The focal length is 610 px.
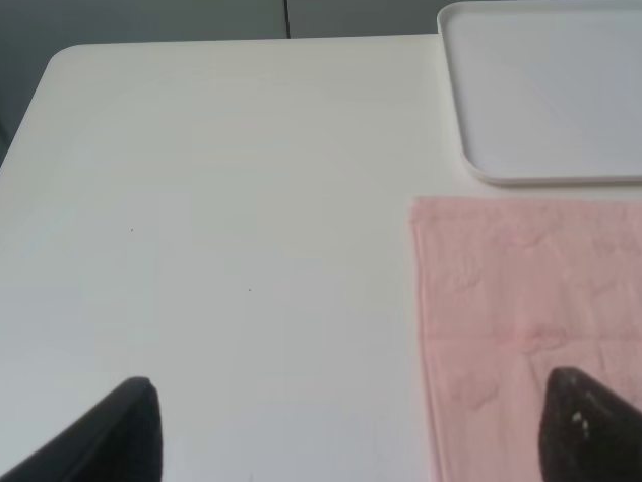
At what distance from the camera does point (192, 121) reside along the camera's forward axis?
1.850ft

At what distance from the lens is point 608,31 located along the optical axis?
0.635 m

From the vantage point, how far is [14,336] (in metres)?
0.423

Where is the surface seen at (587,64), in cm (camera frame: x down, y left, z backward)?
(-17.1, -25.8, -60.1)

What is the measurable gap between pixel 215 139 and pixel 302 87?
10.5 centimetres

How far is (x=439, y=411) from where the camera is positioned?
37.8 cm

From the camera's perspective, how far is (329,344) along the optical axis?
0.414 m

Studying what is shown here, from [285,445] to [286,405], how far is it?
0.026 meters

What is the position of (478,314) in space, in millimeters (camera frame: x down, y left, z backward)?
(50, -108, -421)

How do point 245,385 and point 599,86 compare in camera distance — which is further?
point 599,86

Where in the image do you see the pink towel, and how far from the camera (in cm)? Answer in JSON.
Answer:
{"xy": [526, 324], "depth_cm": 41.3}

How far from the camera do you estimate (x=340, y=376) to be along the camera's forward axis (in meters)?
0.399

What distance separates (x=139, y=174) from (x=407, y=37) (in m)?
0.316

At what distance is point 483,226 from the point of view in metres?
0.474

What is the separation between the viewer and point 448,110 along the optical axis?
0.570 m

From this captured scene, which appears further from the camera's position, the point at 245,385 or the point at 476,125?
the point at 476,125

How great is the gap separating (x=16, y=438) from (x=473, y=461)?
273 millimetres
